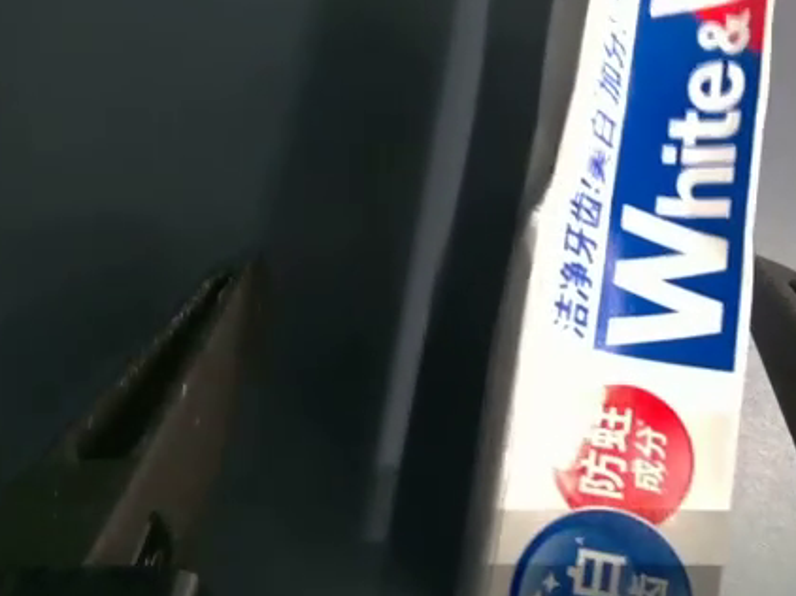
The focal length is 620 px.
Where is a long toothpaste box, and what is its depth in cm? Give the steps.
Location: (598, 557)
Opposite edges: (512, 282), (747, 306)
Span in pixels = √((747 - 512)² + (306 - 282)²) = 236 px
Actual span ≈ 3.8 cm
Depth = focal length · actual span / span in pixels = 620 · 3.8 / 236 = 10.0 cm
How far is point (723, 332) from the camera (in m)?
0.100
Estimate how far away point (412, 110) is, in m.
0.152
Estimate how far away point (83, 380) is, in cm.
13.7
